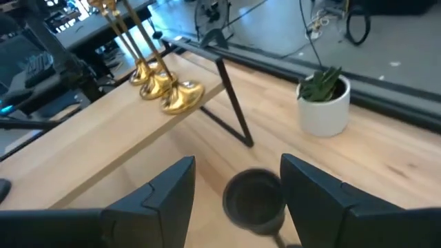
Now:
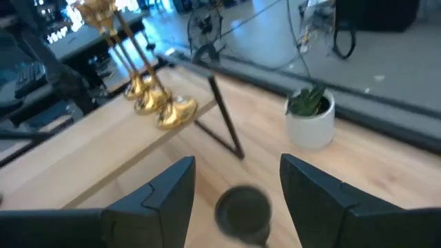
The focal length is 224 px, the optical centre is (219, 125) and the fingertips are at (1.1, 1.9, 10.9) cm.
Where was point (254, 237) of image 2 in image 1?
[264, 227]
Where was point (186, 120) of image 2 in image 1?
[193, 104]
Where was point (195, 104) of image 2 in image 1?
[202, 89]
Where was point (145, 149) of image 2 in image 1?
[151, 134]
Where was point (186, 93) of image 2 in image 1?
[192, 78]
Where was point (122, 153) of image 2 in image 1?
[128, 139]
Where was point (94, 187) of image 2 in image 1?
[100, 172]
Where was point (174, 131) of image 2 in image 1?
[181, 116]
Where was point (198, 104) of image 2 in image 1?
[205, 88]
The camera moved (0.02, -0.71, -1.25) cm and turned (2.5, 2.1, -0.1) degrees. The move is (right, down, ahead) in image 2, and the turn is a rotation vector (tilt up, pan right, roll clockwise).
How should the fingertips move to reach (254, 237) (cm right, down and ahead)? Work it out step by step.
Match in image 1: (264, 227)
Lens distortion: small
With the camera's turn undone = (264, 227) rotated by (-2.5, -2.1, 0.1) degrees = (256, 238)
Shift in x = 256 - 254 = 2 px, too small to triangulate
Depth by eye ~ 13.5 cm
Right of the camera = (x - centre x) * depth / focal length = (254 - 219) * 13.5 / 224 = 2.1 cm
Down from the camera = (y - centre y) * depth / focal length = (237 - 125) * 13.5 / 224 = 6.8 cm
From the fingertips = (right, down, depth) - fingertips = (2.1, 6.8, 13.5) - (1.1, 1.9, 10.9) = (1.0, 4.9, 2.6) cm
Between the fingers? no
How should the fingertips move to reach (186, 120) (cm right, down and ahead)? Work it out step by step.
Match in image 1: (193, 104)
Lens distortion: small
With the camera's turn undone = (193, 104) rotated by (-2.5, -2.1, 0.1) degrees = (185, 114)
Shift in y = 114 - 120 = -6 px, too small to triangulate
Depth by eye ~ 30.4 cm
Right of the camera = (x - centre x) * depth / focal length = (186 - 219) * 30.4 / 224 = -4.5 cm
Down from the camera = (y - centre y) * depth / focal length = (120 - 125) * 30.4 / 224 = -0.7 cm
From the fingertips = (right, down, depth) - fingertips = (-4.5, -0.7, 30.4) - (1.1, 1.9, 10.9) = (-5.6, -2.6, 19.5) cm
Between the fingers? no
